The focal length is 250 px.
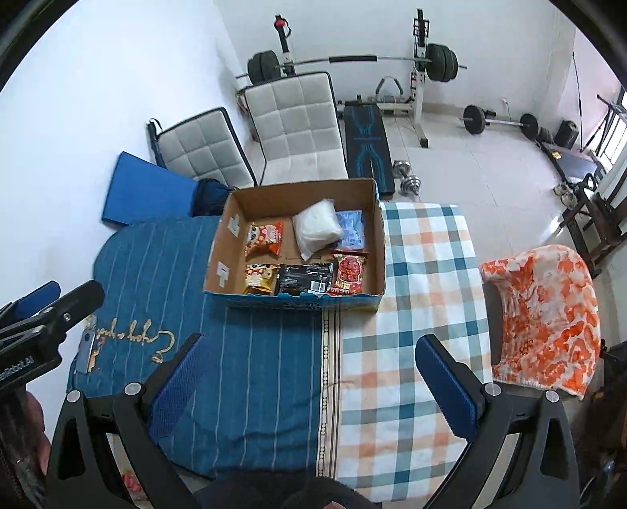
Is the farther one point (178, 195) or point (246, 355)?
point (178, 195)

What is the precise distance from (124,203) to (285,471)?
1022mm

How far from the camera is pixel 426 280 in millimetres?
490

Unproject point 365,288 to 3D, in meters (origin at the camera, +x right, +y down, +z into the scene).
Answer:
(0.108, 0.070, 0.501)

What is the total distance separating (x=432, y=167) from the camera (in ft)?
5.218

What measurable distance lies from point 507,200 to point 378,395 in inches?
69.04

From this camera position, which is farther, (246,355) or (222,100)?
(222,100)

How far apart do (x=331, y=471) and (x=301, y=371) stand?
0.747 feet

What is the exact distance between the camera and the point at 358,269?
499mm

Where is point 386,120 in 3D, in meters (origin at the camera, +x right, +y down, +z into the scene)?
(0.664, -1.235, 1.951)

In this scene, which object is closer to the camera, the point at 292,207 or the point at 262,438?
the point at 262,438

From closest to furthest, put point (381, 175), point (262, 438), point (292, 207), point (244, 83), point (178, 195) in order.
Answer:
1. point (262, 438)
2. point (292, 207)
3. point (178, 195)
4. point (381, 175)
5. point (244, 83)

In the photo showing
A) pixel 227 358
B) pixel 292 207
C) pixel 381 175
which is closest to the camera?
pixel 227 358

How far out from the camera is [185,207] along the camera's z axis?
102.4cm

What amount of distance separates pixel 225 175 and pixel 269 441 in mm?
1129

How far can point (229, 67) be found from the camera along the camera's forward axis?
1531mm

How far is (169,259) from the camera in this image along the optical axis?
2.078 ft

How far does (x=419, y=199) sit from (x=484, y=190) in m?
0.571

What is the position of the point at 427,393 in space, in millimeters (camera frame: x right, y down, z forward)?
(223, 267, 385)

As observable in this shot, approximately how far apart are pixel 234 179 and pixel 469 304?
1.128 m

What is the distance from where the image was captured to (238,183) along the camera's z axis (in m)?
1.176

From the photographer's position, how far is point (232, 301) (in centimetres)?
48.7

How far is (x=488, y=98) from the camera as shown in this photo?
1602 millimetres
